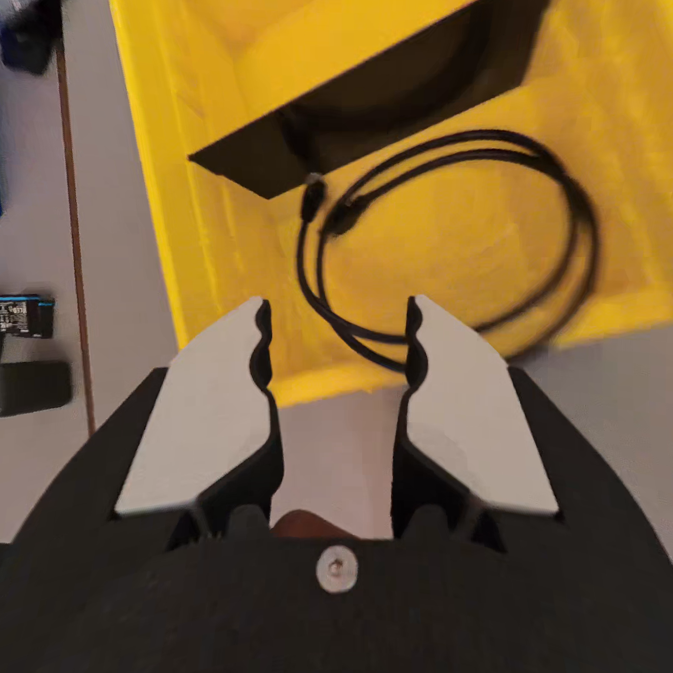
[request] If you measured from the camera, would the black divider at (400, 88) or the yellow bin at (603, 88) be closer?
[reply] yellow bin
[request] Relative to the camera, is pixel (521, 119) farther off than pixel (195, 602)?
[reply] Yes
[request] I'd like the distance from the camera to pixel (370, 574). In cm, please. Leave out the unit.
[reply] 4.9
